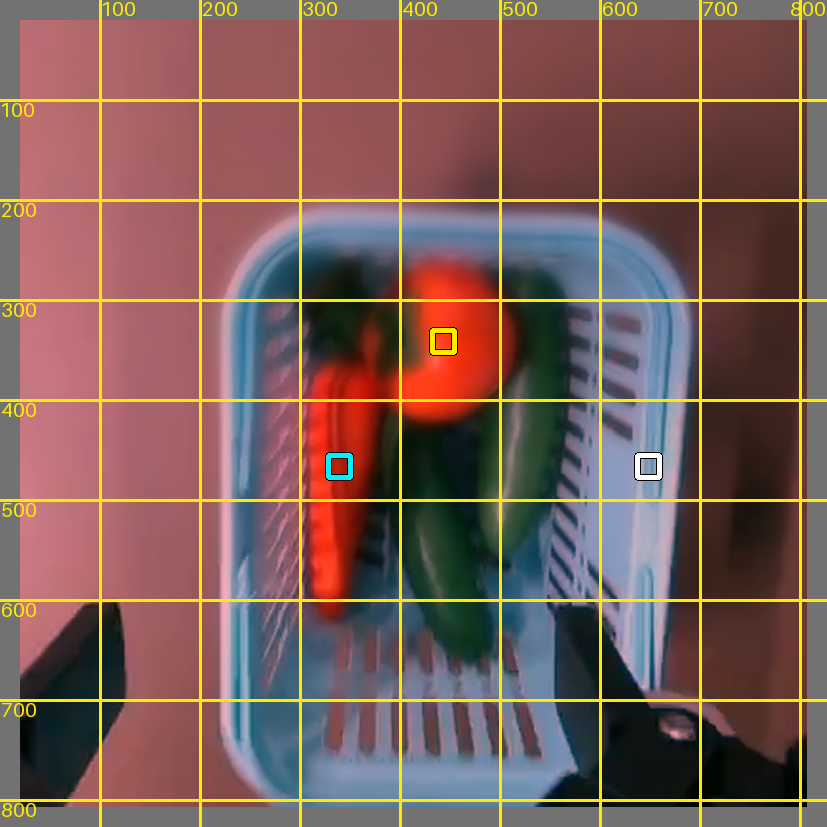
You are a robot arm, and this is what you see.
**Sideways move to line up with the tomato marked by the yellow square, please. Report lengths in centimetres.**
right 3.8

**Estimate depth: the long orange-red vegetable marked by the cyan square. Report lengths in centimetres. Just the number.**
42.8

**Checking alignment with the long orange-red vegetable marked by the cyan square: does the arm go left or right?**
left

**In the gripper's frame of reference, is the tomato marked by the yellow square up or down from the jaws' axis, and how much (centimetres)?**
up 3.6

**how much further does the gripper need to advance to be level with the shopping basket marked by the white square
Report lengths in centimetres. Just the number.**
17.1

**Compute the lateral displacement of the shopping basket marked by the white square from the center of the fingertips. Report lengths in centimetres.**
right 12.6

